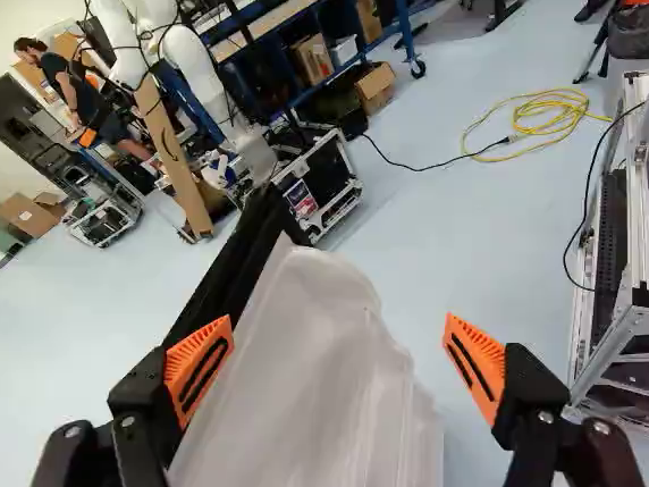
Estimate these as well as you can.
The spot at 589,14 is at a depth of 6.3 feet.
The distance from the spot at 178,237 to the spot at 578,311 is 8.2 feet.
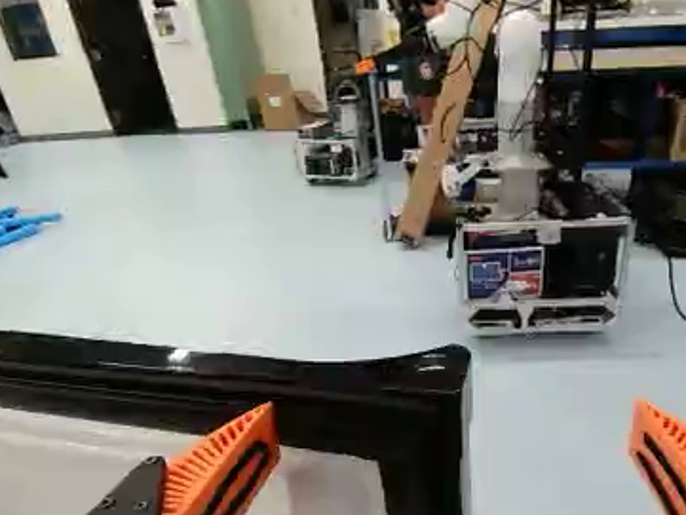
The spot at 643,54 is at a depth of 5.9 feet.
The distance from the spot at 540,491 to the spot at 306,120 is 20.5 feet.
